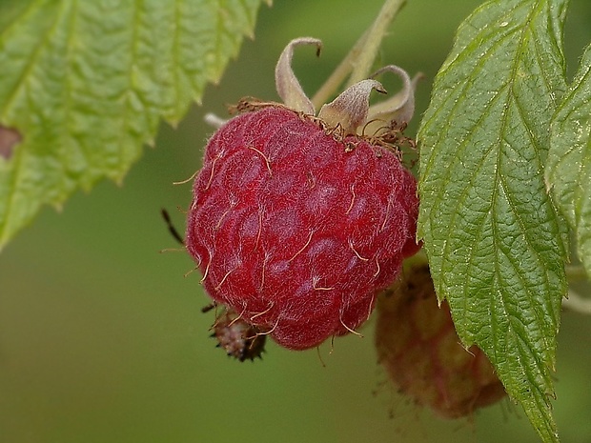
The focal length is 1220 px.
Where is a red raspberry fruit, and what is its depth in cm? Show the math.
Pixel: (300, 221)
Opposite edges: (286, 87), (292, 347)
Apparent size = √((292 − 286)² + (347 − 87)²) = 260 px
Physical size ≈ 1.8 cm
Depth = focal length × physical size ÷ apparent size = 1220 × 1.8 ÷ 260 = 8.4 cm
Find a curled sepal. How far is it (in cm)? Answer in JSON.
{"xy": [290, 79], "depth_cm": 8.8}
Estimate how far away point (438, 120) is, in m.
0.081
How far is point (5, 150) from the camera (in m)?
0.070
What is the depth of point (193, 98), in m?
0.073
